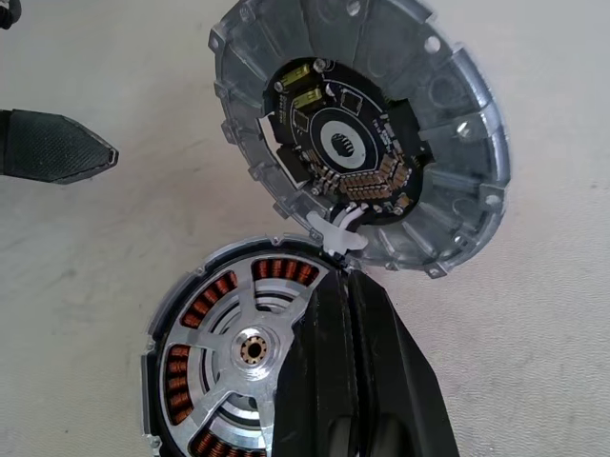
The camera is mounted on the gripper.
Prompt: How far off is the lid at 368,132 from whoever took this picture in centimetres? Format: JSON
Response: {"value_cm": 9.6}

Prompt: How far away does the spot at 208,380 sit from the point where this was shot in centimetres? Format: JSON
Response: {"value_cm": 13.2}

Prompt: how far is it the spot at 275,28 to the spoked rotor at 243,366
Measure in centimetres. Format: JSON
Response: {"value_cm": 10.3}

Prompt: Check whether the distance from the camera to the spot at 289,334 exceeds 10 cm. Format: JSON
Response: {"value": true}

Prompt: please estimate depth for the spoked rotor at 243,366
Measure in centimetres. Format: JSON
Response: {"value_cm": 12.8}

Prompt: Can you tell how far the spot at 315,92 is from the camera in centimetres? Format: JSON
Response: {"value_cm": 9.7}

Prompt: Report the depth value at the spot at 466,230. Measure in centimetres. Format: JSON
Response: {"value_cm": 9.0}

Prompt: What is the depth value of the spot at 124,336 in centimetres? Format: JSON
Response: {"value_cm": 17.5}

